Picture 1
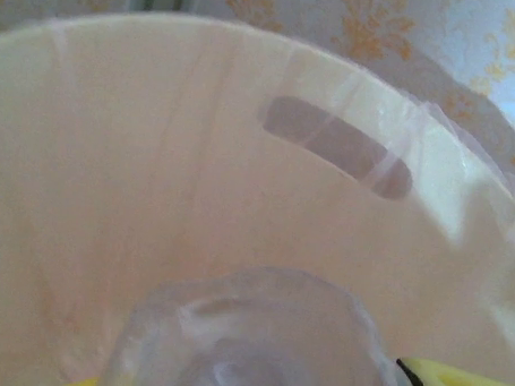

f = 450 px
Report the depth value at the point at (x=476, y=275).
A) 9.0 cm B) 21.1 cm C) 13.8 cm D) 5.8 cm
B)

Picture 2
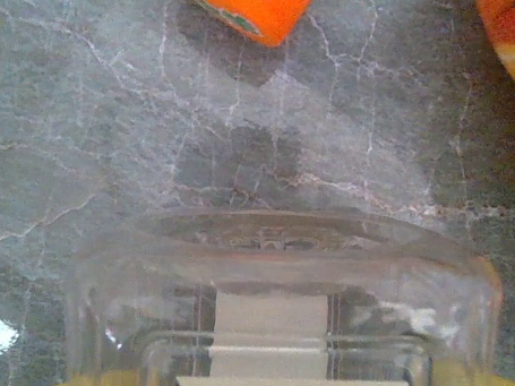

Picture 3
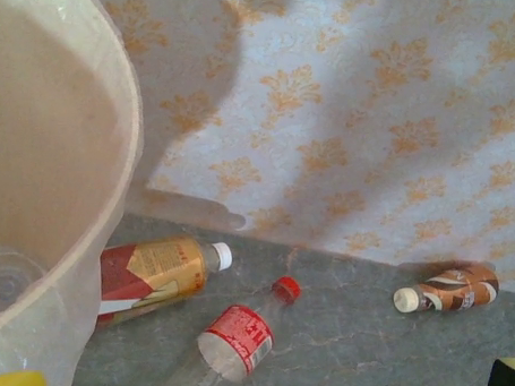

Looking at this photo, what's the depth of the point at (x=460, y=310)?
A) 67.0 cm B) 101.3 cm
A)

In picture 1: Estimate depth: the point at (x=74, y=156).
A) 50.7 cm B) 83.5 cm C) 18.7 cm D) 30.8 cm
C)

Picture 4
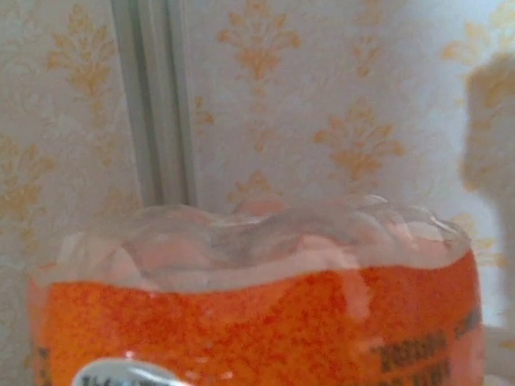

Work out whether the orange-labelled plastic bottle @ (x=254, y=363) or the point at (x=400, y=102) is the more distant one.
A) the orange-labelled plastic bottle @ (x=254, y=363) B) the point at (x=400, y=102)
B)

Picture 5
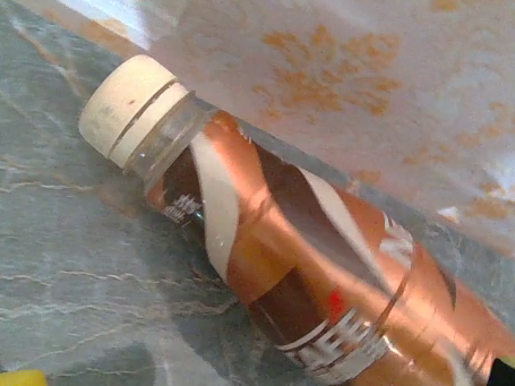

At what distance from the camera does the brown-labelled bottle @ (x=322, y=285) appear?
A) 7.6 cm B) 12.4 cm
B)

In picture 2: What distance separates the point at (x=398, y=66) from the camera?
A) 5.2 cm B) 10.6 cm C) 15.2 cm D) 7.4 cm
B)

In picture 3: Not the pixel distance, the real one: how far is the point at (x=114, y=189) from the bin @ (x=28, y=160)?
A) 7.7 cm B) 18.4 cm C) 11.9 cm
B)

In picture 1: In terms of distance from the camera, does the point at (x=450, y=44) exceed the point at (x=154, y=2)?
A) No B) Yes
A)

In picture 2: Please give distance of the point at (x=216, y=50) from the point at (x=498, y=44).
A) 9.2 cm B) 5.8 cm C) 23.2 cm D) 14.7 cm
B)

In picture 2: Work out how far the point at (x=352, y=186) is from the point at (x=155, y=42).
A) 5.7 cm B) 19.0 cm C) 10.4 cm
A)

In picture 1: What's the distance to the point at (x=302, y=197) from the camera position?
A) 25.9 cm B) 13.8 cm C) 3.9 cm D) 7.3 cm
A)

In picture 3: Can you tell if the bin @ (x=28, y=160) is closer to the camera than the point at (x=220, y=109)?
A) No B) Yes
B)

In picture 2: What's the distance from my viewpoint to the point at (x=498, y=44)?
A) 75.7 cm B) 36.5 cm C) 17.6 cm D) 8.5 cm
D)

